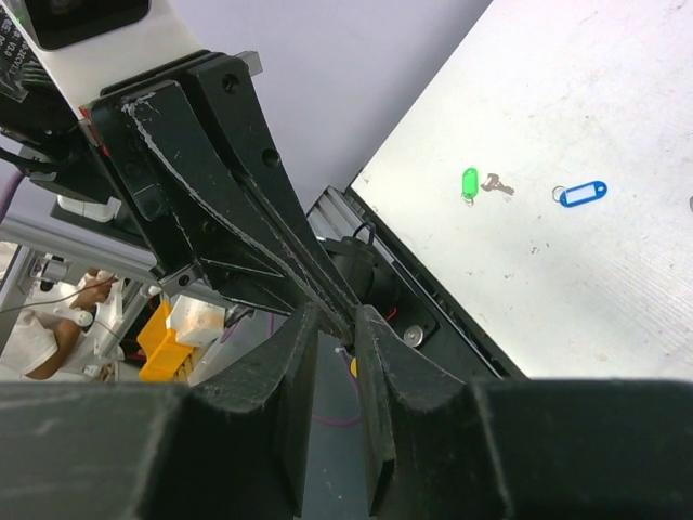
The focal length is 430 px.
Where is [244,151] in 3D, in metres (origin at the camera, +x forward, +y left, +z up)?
(0.170, 0.040, 0.043)

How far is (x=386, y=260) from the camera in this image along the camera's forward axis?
65.5 centimetres

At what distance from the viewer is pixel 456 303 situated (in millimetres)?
548

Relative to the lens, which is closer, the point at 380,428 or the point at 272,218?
the point at 380,428

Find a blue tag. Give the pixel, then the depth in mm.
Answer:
(583, 193), 477 mm

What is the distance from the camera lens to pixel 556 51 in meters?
0.568

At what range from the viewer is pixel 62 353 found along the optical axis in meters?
1.302

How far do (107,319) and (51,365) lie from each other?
218 millimetres

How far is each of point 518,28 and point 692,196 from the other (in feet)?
1.217

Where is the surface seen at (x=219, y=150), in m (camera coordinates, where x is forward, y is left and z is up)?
(0.172, 0.051, 0.044)

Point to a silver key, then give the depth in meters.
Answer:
(498,184), 0.562 meters

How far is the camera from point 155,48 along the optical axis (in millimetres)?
164

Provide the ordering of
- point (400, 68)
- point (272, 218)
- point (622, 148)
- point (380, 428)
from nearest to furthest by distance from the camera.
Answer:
point (380, 428) < point (272, 218) < point (622, 148) < point (400, 68)

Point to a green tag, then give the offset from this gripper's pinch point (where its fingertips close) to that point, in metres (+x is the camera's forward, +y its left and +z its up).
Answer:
[470,182], offset (0.446, -0.179, 0.125)

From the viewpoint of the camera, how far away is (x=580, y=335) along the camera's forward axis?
0.430m

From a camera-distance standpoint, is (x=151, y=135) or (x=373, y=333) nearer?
(x=373, y=333)

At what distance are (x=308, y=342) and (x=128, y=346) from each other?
1.505m

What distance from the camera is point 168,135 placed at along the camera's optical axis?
0.155 m

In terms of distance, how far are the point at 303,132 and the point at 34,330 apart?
1047 mm

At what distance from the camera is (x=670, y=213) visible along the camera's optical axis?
41.0cm
